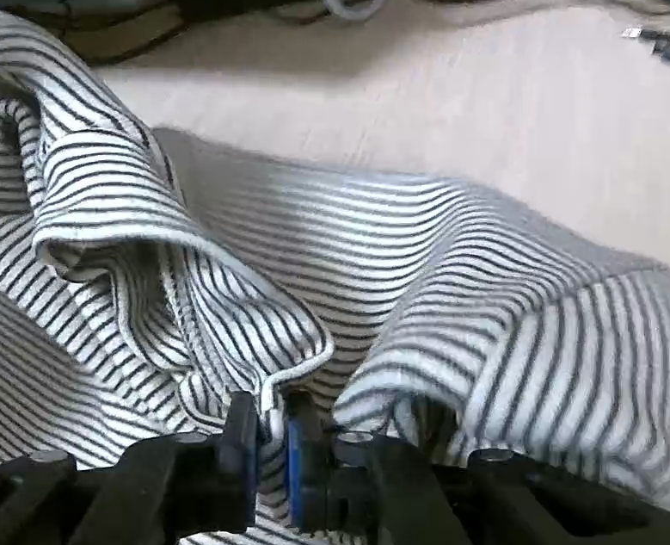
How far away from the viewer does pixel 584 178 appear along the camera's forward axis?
0.274 metres

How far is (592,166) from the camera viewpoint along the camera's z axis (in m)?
0.279

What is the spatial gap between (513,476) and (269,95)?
306mm

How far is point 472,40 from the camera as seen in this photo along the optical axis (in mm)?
370

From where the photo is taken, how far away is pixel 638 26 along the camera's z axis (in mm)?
355

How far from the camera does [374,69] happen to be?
14.18 inches

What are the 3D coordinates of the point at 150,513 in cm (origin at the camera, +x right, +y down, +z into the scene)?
(-2.2, 2.9, 7.2)

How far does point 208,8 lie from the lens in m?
0.439

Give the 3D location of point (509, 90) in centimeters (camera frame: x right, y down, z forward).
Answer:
(9.5, -9.6, 32.9)

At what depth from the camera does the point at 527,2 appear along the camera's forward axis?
39.3 centimetres

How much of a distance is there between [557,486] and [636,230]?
0.195 m

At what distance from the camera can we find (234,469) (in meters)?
0.095

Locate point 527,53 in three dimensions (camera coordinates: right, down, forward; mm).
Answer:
(115, -126, 353)

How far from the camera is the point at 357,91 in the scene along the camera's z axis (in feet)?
1.135
